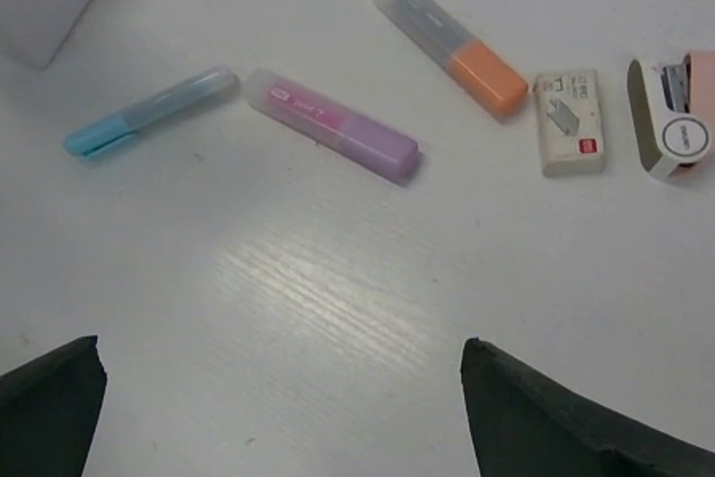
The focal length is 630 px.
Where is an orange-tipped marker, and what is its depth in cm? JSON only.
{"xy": [447, 43], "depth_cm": 35.8}
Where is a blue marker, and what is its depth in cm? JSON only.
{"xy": [118, 128], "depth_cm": 39.6}
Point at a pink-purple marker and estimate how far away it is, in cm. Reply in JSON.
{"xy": [356, 136], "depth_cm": 35.7}
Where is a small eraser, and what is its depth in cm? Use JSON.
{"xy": [572, 147], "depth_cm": 32.7}
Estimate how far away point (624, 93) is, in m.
0.343
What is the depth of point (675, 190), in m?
0.326
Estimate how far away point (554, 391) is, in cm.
10.7
